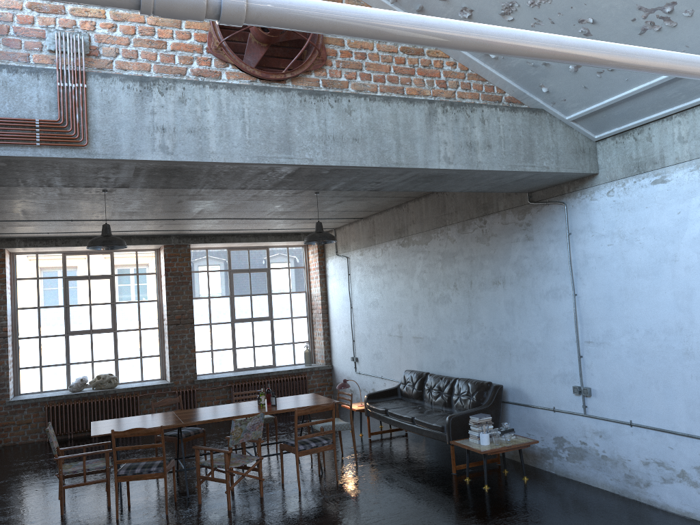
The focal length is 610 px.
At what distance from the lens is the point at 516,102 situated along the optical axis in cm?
629

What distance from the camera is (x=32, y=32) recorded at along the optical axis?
4539 mm

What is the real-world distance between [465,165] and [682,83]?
1.97 meters

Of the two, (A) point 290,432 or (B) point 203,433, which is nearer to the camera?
(B) point 203,433

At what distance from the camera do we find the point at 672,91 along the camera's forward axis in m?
5.42

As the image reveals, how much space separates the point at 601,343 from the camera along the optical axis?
658 cm

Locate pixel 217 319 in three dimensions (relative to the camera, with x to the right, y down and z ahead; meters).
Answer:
(-3.02, 1.30, 13.83)

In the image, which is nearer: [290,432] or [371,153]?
[371,153]

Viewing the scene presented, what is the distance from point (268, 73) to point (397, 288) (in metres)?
6.25

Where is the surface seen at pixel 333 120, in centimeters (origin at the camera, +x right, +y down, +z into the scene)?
(-14, -125, 534)

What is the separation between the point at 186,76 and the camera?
497 cm

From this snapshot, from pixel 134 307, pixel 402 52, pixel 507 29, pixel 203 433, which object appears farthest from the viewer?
pixel 134 307

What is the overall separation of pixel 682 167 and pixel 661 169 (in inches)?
8.8

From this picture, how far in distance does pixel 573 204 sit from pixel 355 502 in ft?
13.6

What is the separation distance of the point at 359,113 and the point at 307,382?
30.5 feet

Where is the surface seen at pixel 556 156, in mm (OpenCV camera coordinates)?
(2144, -1099, 6306)

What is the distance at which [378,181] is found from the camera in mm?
6138

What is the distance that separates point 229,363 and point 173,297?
2.13 meters

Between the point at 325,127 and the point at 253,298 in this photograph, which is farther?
the point at 253,298

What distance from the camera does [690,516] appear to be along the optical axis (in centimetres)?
567

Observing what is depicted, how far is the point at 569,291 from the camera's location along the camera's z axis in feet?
22.9

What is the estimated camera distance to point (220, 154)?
16.1 feet

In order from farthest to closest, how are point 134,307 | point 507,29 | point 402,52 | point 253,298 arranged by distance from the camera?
point 253,298
point 134,307
point 402,52
point 507,29
